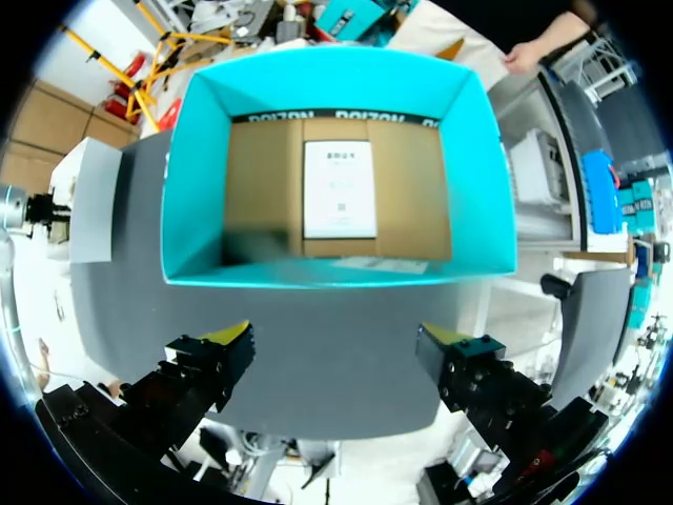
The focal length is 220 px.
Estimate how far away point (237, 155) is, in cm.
33.7
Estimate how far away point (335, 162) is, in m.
0.344
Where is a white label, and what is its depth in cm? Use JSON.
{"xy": [339, 189], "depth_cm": 34.5}
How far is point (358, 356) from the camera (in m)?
0.349
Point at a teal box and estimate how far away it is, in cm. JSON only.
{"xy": [195, 189], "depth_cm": 24.9}
